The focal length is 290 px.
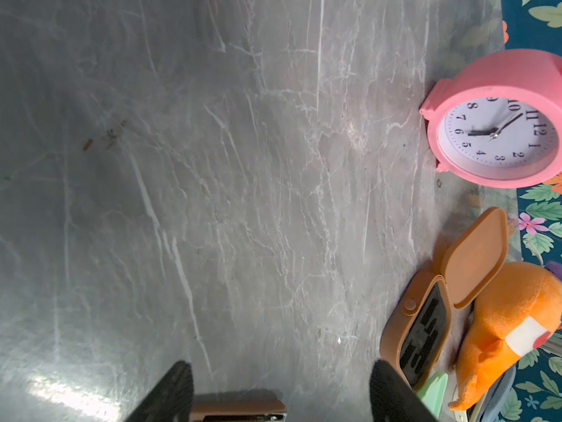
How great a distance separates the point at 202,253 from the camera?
154 millimetres

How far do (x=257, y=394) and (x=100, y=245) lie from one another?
139 mm

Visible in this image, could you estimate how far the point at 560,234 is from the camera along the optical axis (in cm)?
53.8

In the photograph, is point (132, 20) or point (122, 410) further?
point (122, 410)

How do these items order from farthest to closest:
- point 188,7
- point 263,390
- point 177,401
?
1. point 263,390
2. point 188,7
3. point 177,401

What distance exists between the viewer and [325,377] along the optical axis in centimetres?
23.9

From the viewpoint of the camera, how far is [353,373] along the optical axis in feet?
0.868

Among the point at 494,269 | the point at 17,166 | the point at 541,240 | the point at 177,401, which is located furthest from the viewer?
the point at 541,240

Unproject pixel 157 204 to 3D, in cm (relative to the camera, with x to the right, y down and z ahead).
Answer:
(-5.8, -0.3, 13.7)

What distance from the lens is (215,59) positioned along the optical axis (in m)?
0.142

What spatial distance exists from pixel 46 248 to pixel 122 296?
36 millimetres

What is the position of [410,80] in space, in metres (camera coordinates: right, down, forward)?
(0.112, -0.106, 0.245)

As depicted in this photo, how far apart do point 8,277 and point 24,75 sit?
0.070 m

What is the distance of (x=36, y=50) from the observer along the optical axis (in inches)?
4.09

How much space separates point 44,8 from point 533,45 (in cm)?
49.3

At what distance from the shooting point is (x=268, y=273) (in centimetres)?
18.4

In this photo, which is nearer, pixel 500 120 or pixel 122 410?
pixel 122 410

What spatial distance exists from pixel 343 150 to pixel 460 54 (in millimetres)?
195

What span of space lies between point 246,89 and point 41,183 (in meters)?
0.099

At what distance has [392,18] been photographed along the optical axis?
8.58 inches

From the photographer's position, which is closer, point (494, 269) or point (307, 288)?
point (307, 288)

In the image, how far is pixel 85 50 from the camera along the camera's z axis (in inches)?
4.40

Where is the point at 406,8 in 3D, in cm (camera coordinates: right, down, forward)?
(10.1, -15.2, 22.7)
